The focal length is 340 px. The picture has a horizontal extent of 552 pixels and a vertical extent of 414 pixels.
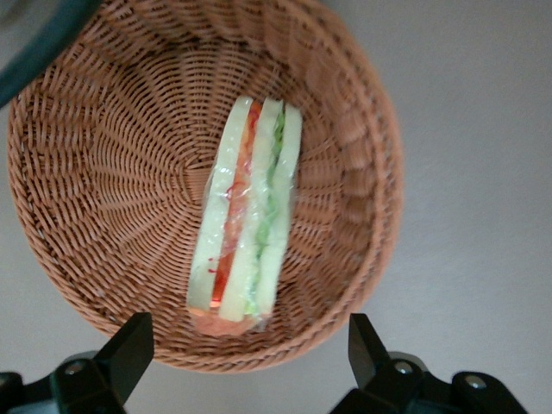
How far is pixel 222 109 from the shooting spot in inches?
10.18

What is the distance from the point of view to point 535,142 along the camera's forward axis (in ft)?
0.79

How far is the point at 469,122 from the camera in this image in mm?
244

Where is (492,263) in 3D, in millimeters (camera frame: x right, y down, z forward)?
(171, 41, 265)

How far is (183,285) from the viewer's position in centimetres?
30.3

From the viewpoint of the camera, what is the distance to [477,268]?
268 mm

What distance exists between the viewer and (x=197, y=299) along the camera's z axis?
201 mm

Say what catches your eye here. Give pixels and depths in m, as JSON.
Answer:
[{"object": "basket", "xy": [103, 172], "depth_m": 0.289}]

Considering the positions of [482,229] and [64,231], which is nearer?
[482,229]

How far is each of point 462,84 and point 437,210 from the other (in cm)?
9.4

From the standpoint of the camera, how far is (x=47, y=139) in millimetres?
264

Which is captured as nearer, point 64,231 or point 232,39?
point 232,39

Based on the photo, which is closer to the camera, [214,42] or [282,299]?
[214,42]

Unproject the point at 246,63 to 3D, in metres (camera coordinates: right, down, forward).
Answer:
(-0.024, -0.110, 0.247)

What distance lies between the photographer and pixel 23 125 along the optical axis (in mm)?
249

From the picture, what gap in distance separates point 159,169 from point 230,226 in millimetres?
115

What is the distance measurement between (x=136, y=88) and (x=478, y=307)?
1.086ft
